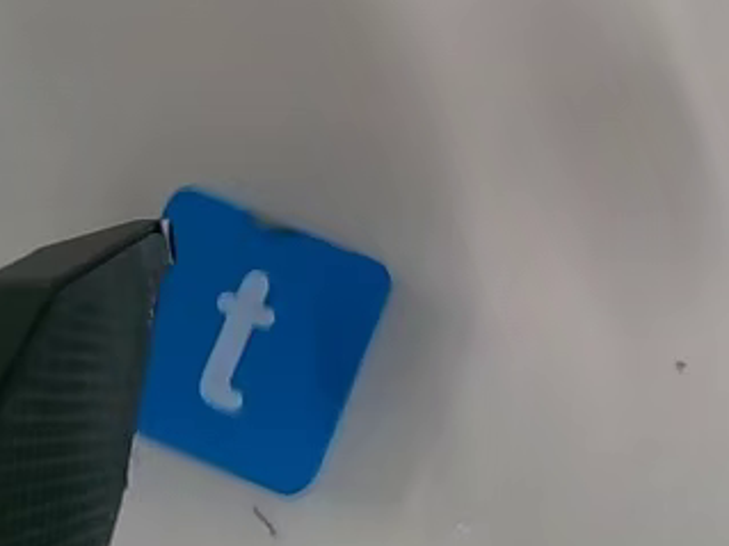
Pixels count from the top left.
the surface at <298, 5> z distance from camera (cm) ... 14.2
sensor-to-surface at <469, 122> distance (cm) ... 13.9
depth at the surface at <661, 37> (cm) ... 13.7
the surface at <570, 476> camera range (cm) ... 13.7
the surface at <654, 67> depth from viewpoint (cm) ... 13.7
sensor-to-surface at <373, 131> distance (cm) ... 14.0
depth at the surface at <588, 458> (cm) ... 13.7
